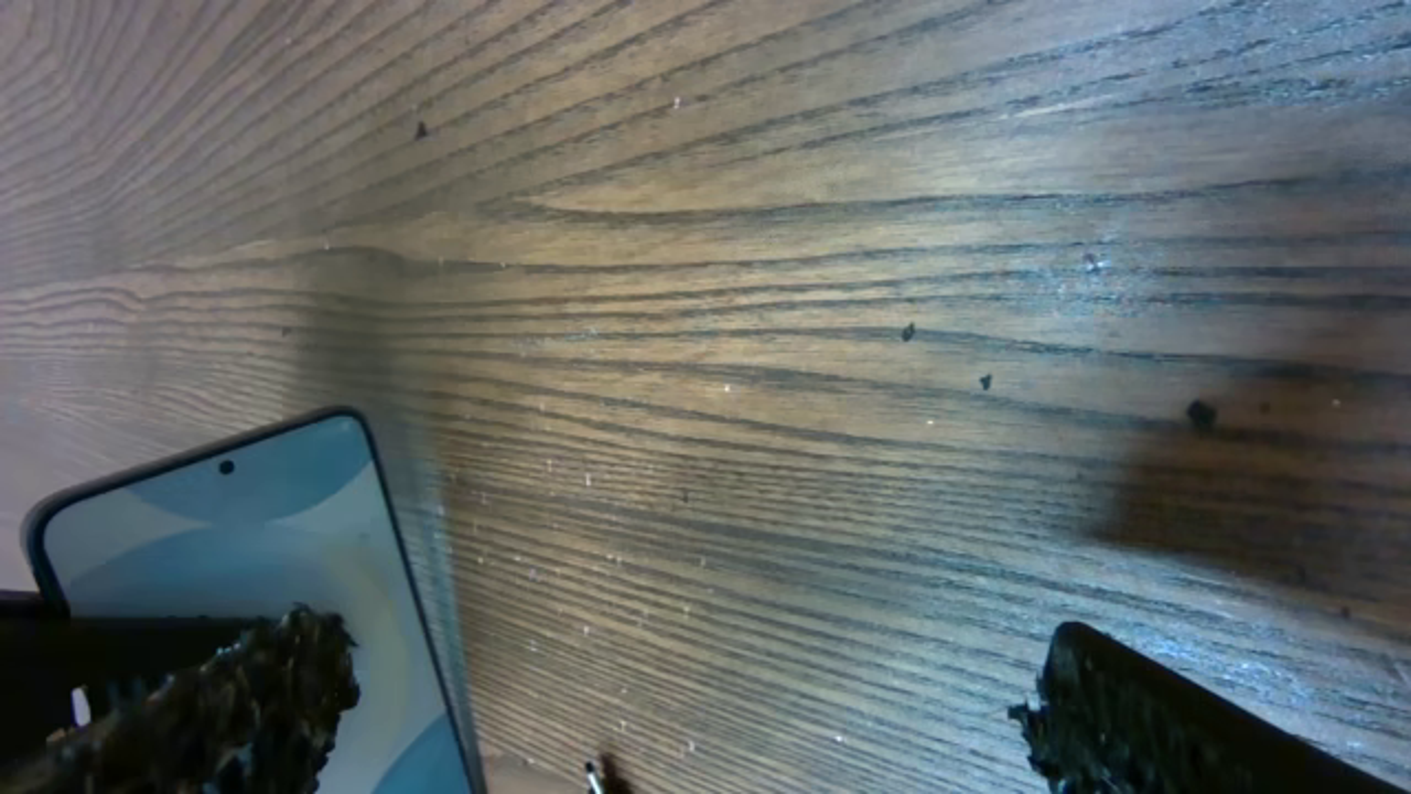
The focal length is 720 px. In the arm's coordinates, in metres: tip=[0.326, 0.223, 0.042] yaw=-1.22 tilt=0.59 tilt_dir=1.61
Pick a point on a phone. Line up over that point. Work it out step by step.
Phone: pixel (243, 530)
Going straight down, the gripper lands at: (846, 519)
Offset right in the image ≈ -0.130 m
Offset up in the image ≈ -0.016 m
Image right, in the arm's axes = (cos(yaw), sin(yaw)) = (cos(-1.22), sin(-1.22)) = (0.344, -0.939)
Image up, in the arm's axes = (-sin(yaw), cos(yaw)) = (0.939, 0.344)
Move = offset right × image right + offset up × image up = -0.130 × (0.344, -0.939) + (-0.016) × (0.939, 0.344) = (-0.060, 0.117) m
Goal = tip + move = (0.326, 0.223) + (-0.060, 0.117) = (0.266, 0.340) m
Distance to move = √((-0.060)² + 0.117²) = 0.131 m
Lined up before the move (within 0.02 m)? 0.131 ≥ 0.02, so no
